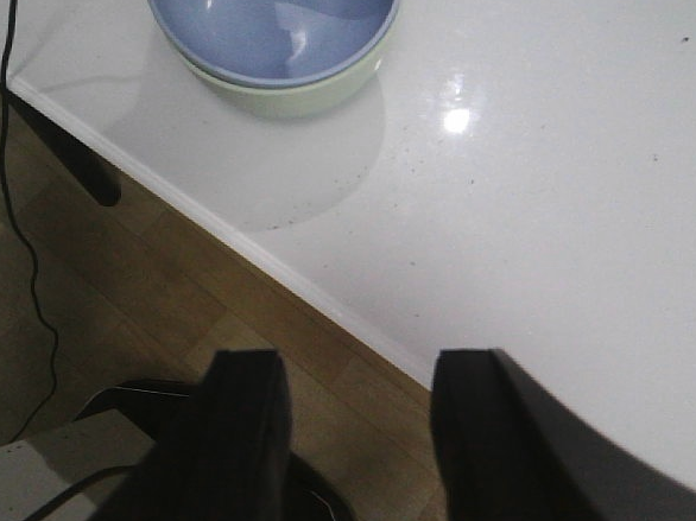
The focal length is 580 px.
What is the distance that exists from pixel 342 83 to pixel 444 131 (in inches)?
2.99

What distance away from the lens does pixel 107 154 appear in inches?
14.14

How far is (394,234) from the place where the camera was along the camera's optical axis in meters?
0.328

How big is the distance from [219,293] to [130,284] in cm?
18.4

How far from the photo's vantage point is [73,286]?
1.177 metres

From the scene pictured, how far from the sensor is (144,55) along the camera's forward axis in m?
0.381

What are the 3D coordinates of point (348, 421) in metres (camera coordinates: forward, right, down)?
(1.048, 0.001, 0.285)

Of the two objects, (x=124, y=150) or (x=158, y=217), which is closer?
(x=124, y=150)

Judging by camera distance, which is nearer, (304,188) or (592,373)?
(592,373)

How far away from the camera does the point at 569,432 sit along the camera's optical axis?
83 mm

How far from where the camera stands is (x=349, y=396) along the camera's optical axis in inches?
41.79

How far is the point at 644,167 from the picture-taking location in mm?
334

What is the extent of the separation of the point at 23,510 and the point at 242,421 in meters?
0.612

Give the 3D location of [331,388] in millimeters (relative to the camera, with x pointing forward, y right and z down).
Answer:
(1069, -29, 231)

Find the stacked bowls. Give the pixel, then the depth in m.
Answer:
(273, 20), 0.359 m

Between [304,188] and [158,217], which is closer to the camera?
[304,188]

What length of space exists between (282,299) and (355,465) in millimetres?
329

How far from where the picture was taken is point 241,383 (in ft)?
0.315
